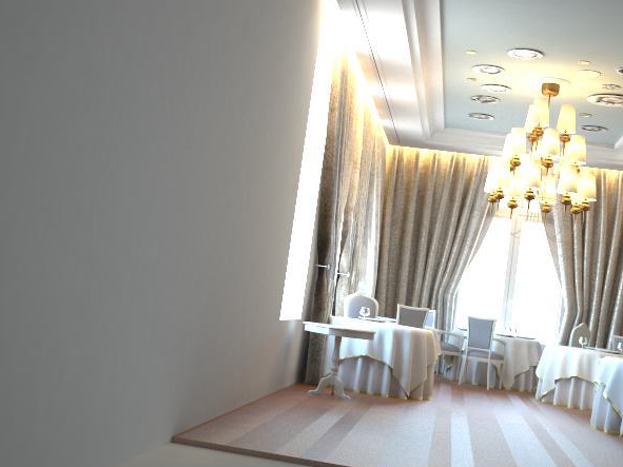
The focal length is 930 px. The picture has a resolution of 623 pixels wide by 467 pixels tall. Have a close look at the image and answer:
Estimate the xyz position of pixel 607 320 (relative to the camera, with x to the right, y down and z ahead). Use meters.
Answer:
(5.33, 1.57, 16.96)

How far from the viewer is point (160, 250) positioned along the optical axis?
18.3 ft

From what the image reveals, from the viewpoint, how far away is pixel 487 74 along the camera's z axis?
489 inches

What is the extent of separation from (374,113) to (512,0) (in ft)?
20.1

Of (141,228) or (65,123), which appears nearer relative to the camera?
(65,123)

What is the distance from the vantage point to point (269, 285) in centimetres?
901

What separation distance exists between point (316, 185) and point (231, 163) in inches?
171

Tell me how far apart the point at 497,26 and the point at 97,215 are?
23.0 ft

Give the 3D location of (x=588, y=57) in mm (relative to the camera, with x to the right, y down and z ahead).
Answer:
(3318, -2107, 11090)

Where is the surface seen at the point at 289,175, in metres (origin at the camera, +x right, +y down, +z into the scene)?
(-0.22, -0.58, 9.29)

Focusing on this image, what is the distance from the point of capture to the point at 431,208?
686 inches

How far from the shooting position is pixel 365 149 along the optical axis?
46.1ft

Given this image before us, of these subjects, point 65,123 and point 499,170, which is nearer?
point 65,123

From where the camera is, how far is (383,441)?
7540 millimetres

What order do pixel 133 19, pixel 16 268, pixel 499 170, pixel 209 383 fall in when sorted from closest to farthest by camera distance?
pixel 16 268
pixel 133 19
pixel 209 383
pixel 499 170

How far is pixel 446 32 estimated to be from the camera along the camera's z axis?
35.6 feet

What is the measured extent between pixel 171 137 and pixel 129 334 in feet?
3.85

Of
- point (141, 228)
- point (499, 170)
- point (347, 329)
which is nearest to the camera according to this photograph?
point (141, 228)

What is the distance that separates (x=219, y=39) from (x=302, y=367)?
628 cm

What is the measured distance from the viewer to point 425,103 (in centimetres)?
1390

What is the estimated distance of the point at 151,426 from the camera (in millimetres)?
5880

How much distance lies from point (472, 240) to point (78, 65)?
44.7 feet

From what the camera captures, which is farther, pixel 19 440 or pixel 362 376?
pixel 362 376
